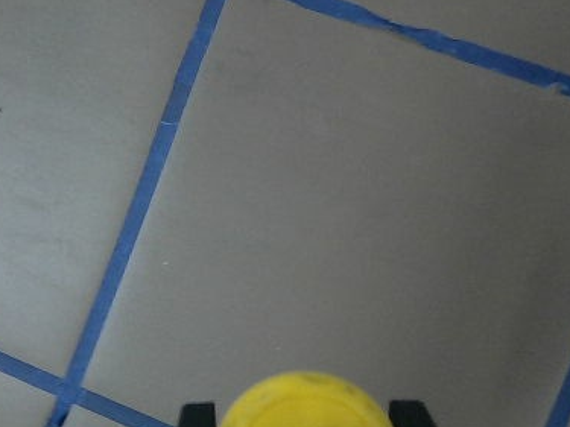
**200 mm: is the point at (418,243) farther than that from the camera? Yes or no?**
Yes

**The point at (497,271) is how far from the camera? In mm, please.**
355

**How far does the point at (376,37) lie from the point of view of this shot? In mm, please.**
356

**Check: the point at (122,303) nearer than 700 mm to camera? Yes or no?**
Yes

